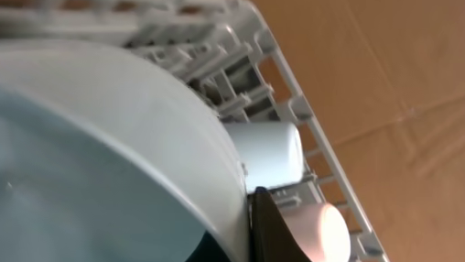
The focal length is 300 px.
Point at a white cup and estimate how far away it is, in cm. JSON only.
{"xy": [266, 156], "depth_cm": 27.2}
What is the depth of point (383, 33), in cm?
47.1
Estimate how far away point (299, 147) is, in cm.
28.9
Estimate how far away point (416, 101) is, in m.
0.470
